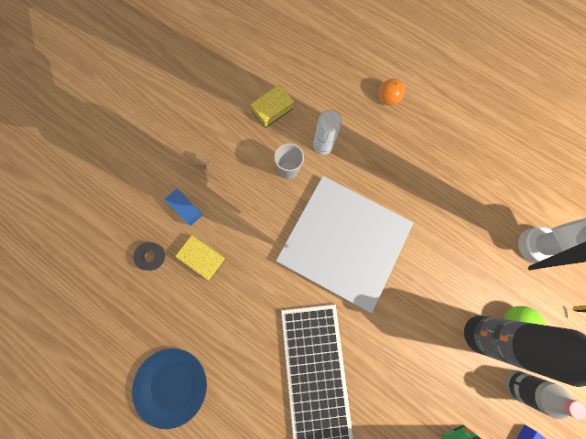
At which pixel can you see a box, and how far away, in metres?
(345,243), 0.734 metres

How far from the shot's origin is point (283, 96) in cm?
79.8

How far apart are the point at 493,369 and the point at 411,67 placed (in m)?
0.821

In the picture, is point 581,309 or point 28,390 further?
point 28,390

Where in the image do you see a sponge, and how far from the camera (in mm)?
(200, 257), 711 mm

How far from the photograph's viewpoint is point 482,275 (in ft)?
2.457

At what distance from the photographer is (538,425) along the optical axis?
680mm

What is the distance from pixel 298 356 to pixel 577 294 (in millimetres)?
706

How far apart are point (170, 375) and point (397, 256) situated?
0.592 metres

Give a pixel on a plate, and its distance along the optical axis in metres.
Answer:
[168,389], 0.669 metres

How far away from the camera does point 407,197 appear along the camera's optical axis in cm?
78.7

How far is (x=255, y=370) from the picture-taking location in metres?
0.686

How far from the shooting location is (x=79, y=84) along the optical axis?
82.7 centimetres

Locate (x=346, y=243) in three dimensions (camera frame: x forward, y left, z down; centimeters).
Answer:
(73.4, -13.1, 5.9)

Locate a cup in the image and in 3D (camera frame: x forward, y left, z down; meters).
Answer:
(288, 160), at (0.784, 0.011, -0.154)

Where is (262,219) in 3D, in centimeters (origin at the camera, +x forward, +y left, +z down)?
(76.2, 7.8, -0.1)

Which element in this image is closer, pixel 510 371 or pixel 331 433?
pixel 331 433

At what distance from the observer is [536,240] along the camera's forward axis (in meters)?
0.736

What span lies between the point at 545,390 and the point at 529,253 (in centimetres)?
30.1

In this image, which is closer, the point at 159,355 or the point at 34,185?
the point at 159,355

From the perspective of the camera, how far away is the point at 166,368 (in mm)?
678
